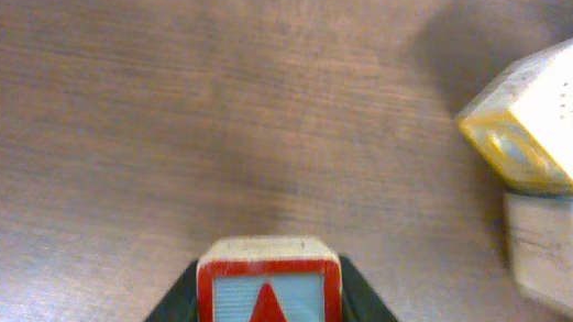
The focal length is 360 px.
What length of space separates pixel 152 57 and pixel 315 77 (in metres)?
0.058

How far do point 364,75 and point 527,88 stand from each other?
0.049 m

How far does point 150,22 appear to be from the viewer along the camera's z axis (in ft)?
0.405

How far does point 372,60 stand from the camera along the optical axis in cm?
12.9

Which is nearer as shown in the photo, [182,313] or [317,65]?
[182,313]

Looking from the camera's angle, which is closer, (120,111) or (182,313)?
(182,313)

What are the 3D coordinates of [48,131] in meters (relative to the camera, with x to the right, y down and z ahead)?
(-0.083, -0.010, 0.121)

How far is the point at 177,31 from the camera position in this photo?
124mm

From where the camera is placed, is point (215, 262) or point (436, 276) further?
point (436, 276)

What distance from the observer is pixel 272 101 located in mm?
126

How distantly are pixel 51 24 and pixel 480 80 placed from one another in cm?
15.5

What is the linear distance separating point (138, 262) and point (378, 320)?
89 millimetres

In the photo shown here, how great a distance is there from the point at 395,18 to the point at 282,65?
45mm

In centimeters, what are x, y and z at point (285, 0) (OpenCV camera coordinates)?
(0.0, -5.8, 12.7)

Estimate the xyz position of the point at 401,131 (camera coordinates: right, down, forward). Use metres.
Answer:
(0.041, -0.011, 0.129)

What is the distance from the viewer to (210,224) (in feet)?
0.408

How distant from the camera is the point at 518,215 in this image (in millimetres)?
125

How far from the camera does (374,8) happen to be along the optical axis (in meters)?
0.129

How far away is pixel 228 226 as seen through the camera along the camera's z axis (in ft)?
0.410

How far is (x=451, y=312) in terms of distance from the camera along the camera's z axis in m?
0.130

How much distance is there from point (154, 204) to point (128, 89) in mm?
42
